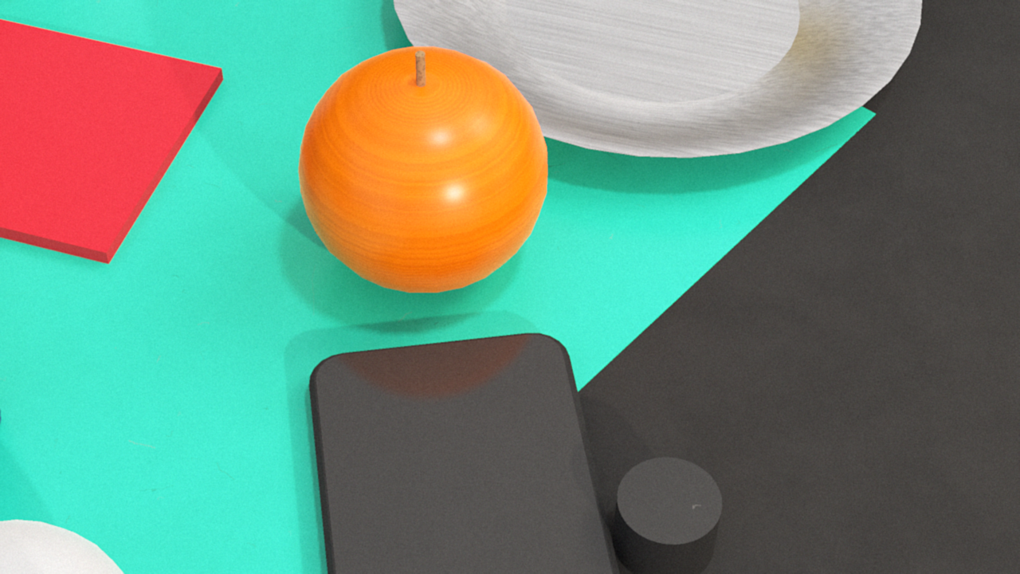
Operator: What distance is the cap located at (666,517) from the camera at?
Robot: 41.6 centimetres
Operator: What distance is the spot at pixel (668,233) from the camera at?
Robot: 50.2 centimetres
Operator: What distance is the spot at pixel (184,355) from the camera at?
Robot: 47.0 centimetres
Operator: What distance is the spot at pixel (323,326) from the camera at?
Robot: 47.7 centimetres
Operator: What distance is the spot at pixel (258,126) from the camera at?
Robot: 52.9 centimetres
Operator: What distance is the spot at pixel (43,206) from the camera at?
Robot: 49.9 centimetres
Operator: What's the camera depth reading for the spot at pixel (425,178)?
Robot: 44.1 centimetres
